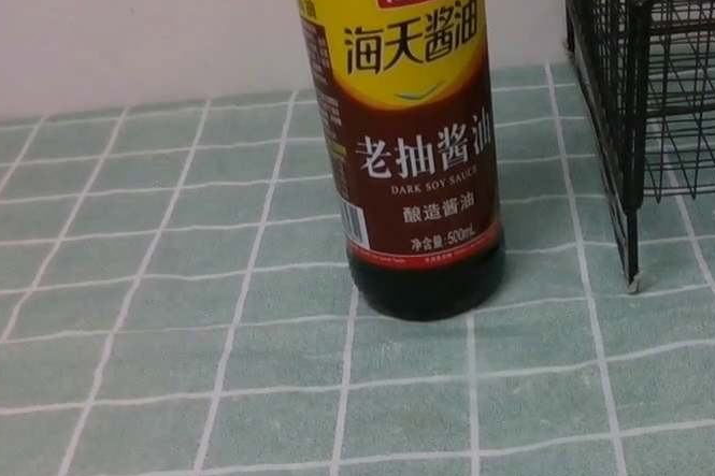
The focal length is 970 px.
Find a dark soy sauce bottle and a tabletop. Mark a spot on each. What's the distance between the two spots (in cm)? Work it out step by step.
Dark soy sauce bottle: at (417, 143), depth ≈ 32.2 cm
Tabletop: at (106, 433), depth ≈ 33.4 cm
Offset in the image plane ≈ 14.5 cm
Depth offset = 33.4 - 32.2 = 1.2 cm
Distance = √(offset in the image plane² + depth offset²) = √(14.5² + 1.2²) = 14.5 cm
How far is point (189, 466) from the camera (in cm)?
31.8
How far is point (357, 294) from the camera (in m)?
0.388
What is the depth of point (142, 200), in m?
0.462
